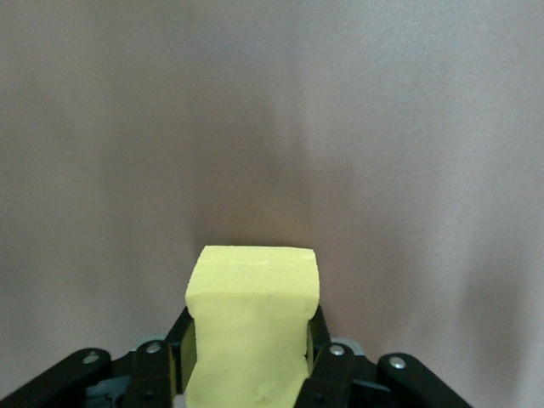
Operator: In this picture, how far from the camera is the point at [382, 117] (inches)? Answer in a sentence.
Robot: It's about 6.7 in away.
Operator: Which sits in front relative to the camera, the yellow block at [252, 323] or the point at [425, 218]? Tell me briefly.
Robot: Looks like the yellow block at [252, 323].
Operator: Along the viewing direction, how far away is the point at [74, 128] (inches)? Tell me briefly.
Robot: Maybe 7.6 in.
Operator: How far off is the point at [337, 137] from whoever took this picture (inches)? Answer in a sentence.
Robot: The depth is 6.9 in.
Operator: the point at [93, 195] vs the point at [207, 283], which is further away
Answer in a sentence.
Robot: My answer is the point at [93, 195].
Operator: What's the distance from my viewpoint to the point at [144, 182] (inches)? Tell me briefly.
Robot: About 7.7 in from the camera.
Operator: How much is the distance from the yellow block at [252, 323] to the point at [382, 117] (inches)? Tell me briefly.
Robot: About 4.7 in apart.
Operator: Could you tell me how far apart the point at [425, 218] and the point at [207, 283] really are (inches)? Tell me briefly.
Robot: Roughly 4.8 in in a straight line.
